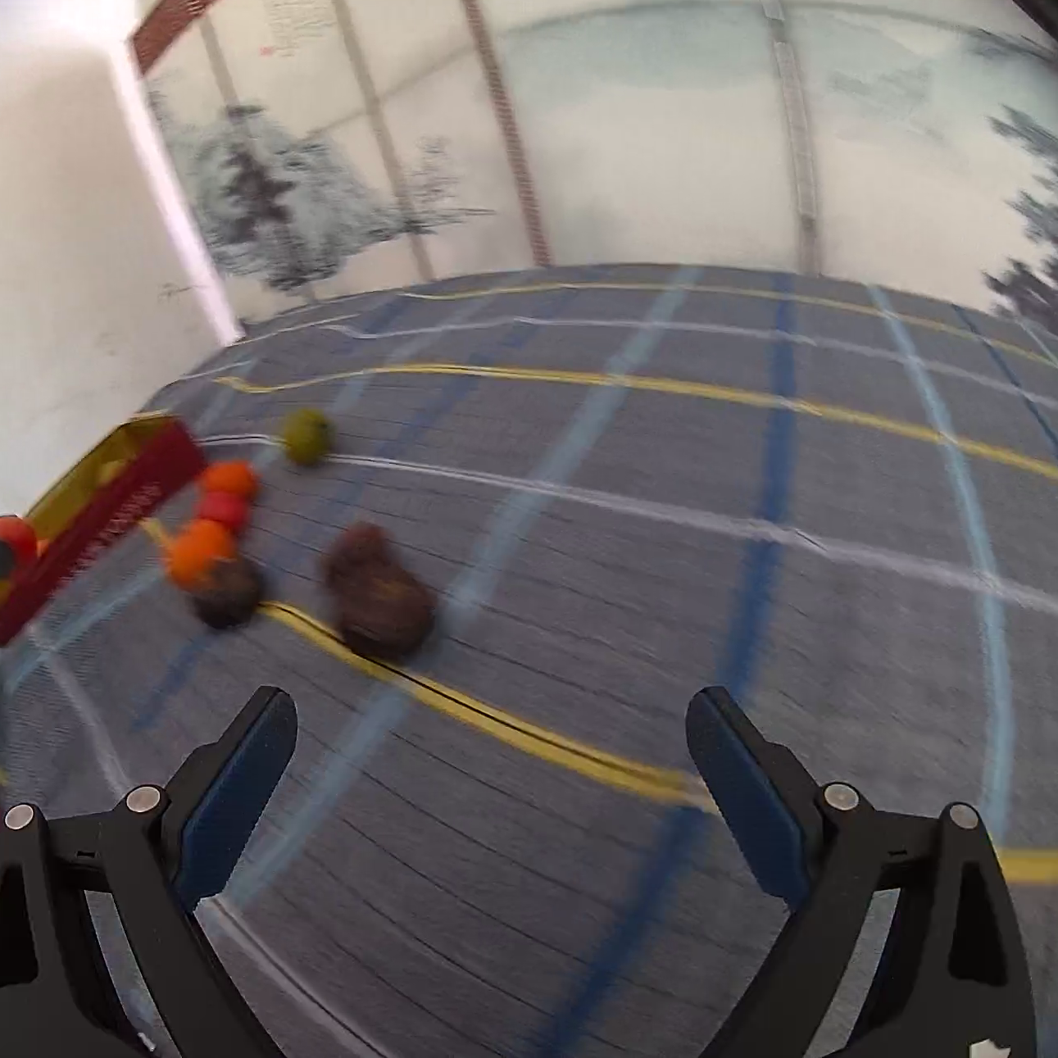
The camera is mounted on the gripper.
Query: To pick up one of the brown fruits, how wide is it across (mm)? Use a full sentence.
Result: A gripper closing on one of the brown fruits needs an opening of about 36 millimeters.
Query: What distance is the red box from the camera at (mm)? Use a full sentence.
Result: The estimated depth of the red box from the camera is 282 millimeters.
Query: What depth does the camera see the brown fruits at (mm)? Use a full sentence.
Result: From the viewpoint of this photo, the brown fruits are 174 millimeters away.
